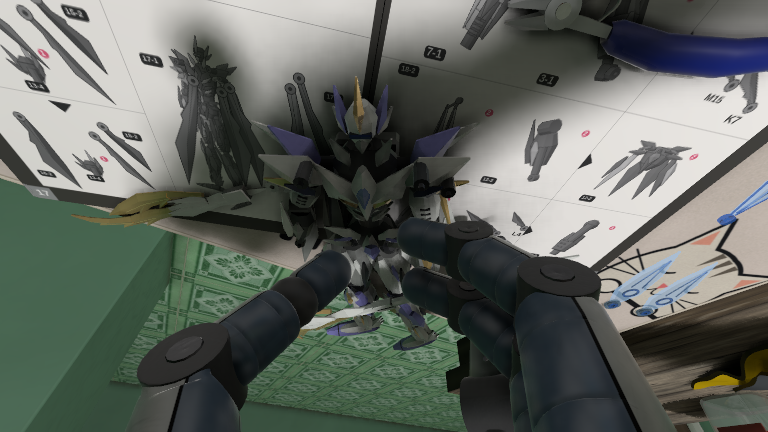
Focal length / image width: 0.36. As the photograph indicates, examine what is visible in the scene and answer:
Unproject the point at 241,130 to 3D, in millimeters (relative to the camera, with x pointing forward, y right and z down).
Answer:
(146, -70, -42)

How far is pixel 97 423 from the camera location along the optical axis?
4.785 ft

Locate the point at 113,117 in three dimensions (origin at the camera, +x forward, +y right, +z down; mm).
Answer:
(143, -130, -47)

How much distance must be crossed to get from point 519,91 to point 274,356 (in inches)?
5.42

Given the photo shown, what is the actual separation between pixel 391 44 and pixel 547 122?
0.080 metres

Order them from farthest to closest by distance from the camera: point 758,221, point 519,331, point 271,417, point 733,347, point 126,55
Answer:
point 271,417
point 733,347
point 758,221
point 126,55
point 519,331

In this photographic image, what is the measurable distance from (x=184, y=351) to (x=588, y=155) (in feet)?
0.599

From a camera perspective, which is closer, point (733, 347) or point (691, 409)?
point (733, 347)

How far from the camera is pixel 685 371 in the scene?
389mm

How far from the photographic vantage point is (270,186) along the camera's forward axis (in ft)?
0.557

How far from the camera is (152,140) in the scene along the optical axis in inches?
5.97

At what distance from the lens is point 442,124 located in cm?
14.1

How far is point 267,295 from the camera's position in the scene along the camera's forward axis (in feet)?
0.307

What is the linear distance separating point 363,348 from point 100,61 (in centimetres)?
116.8

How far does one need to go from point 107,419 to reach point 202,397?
218.0 cm

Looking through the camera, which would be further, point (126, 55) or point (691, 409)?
point (691, 409)

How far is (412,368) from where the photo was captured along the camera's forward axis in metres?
1.295

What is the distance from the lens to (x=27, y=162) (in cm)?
16.4

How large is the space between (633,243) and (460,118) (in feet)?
0.517

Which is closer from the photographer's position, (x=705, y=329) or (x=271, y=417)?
(x=705, y=329)

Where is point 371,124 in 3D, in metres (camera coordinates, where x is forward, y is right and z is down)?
(0.113, -0.005, -0.035)

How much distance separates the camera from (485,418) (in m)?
0.099

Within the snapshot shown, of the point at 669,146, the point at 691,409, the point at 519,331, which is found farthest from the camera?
the point at 691,409
